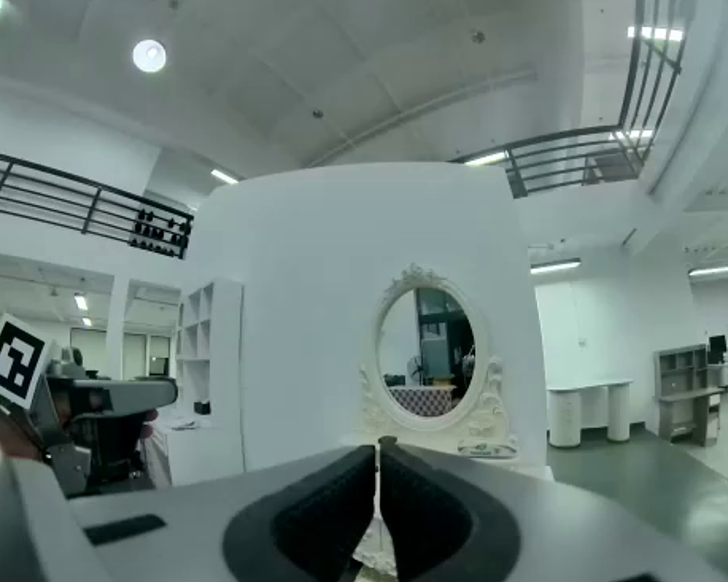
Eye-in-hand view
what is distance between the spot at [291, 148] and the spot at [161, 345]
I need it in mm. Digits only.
4786
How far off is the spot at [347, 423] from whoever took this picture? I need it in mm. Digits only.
1065
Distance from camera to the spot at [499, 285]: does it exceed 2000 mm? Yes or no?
No.
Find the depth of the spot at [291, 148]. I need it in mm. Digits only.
4953
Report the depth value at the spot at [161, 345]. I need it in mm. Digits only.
3643
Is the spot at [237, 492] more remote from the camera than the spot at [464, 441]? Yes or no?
No.
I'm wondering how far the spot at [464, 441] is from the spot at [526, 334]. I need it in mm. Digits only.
449
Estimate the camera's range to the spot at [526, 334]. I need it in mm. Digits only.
765
